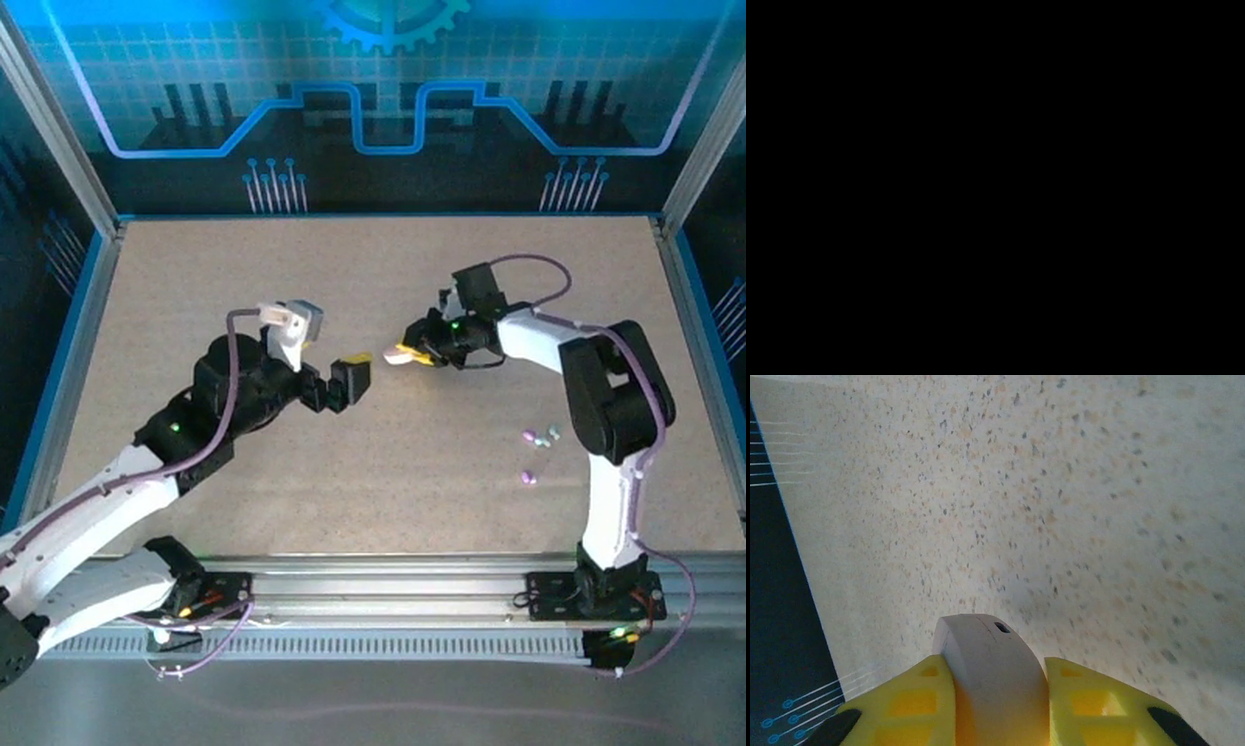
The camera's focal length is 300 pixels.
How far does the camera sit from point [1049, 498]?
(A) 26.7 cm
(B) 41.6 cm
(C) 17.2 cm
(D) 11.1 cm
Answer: (D) 11.1 cm
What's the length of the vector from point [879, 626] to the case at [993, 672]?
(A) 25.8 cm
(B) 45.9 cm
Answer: (A) 25.8 cm
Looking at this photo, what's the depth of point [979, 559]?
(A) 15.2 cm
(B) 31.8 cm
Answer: (A) 15.2 cm
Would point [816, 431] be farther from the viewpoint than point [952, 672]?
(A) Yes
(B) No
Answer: (A) Yes
